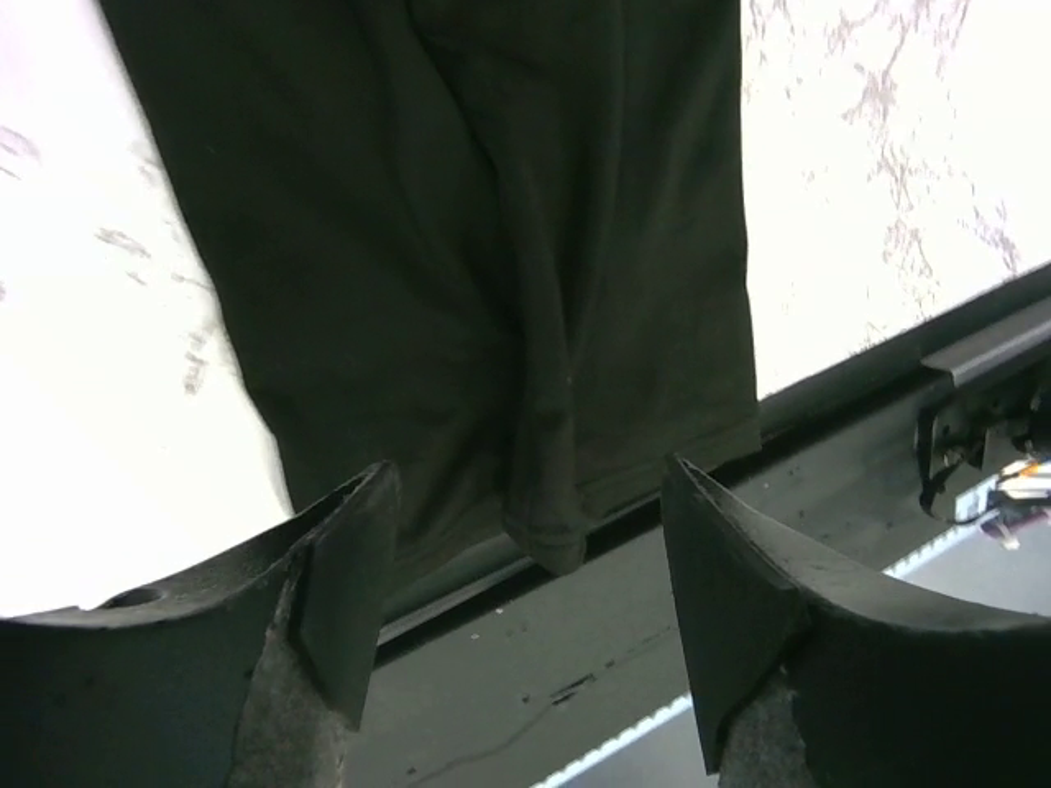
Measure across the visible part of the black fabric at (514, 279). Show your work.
Real size ≈ 18.6 cm
Endpoints: (217, 291), (744, 270)
Apparent size = √((744 − 217)² + (291 − 270)²) = 527 px
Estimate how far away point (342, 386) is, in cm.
20.9
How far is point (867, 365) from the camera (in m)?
0.33
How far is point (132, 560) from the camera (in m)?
0.21
